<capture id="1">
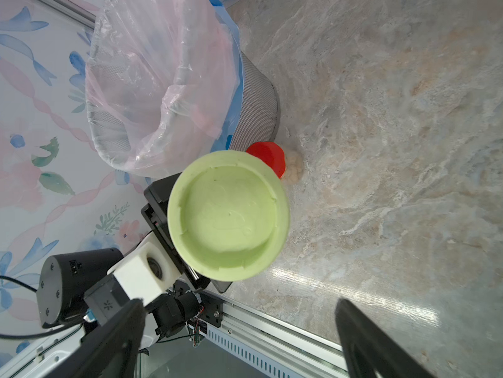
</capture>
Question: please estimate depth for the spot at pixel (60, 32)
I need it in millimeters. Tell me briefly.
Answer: Looks like 589 mm.

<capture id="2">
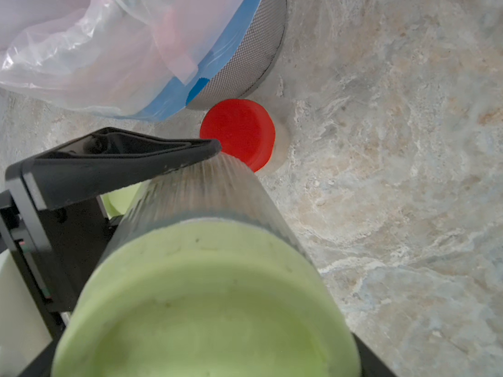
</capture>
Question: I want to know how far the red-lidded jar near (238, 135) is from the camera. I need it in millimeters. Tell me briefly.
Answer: I'd say 286 mm.

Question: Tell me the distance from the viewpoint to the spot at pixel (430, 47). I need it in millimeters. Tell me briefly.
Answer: I'd estimate 356 mm.

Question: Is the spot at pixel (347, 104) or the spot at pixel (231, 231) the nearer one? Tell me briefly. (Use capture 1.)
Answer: The nearer one is the spot at pixel (231, 231).

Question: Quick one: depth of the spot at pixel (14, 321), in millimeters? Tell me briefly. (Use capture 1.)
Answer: Close to 499 mm.

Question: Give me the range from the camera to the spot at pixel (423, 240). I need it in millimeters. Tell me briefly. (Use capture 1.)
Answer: The camera is 341 mm from the spot at pixel (423, 240).

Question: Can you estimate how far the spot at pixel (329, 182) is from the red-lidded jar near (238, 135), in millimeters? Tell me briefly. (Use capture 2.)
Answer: approx 155 mm

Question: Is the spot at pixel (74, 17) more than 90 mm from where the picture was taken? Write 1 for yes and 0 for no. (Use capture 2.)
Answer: 1

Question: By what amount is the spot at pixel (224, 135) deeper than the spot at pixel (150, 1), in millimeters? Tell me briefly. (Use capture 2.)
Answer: The spot at pixel (224, 135) sits 144 mm further back.

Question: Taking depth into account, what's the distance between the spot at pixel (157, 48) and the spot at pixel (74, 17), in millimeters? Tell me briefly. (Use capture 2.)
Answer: About 52 mm, straight-line.

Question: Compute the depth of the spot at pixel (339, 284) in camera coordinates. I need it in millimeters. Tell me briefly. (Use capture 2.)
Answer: Somewhere near 396 mm.

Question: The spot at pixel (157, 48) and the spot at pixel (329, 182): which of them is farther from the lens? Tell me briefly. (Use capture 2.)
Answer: The spot at pixel (329, 182) is more distant.

